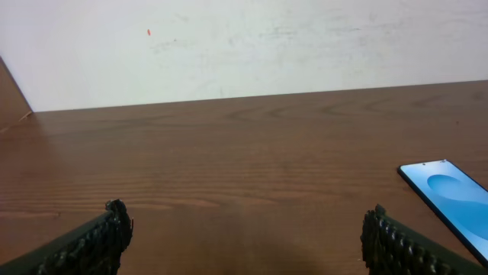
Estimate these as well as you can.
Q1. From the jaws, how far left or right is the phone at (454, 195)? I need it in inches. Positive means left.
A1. -10.1

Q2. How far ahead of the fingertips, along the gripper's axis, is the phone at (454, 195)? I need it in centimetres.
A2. 16.7

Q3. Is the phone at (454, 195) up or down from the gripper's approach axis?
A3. down

